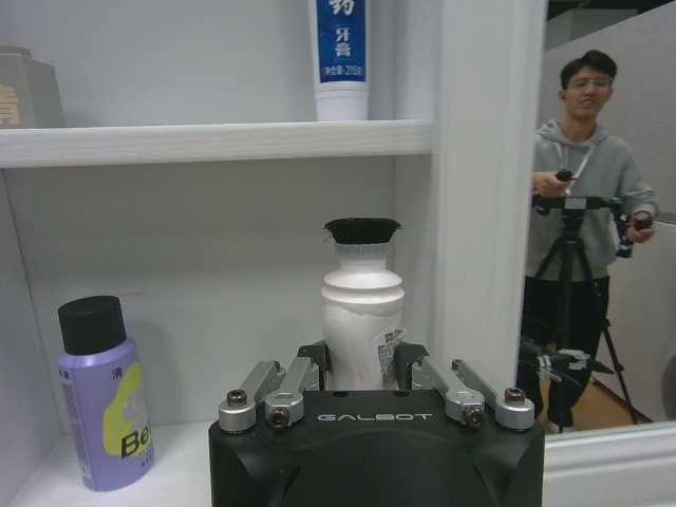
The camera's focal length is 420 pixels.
nearer item, the black cap @ 92,325 vs the grey box @ 23,89: the grey box
the blue-and-white toothpaste tube @ 340,58 camera depth: 0.225 metres
the blue-and-white toothpaste tube @ 340,58 → the grey box @ 23,89 length: 0.157 metres
depth of the surface at 192,86: 0.261 metres
3D distance between the surface at 265,63 and the black cap @ 92,325: 0.188 metres
the surface at 265,63 compared to the surface at 157,341, nearer: the surface at 265,63
the surface at 128,284 camera depth: 0.287 metres
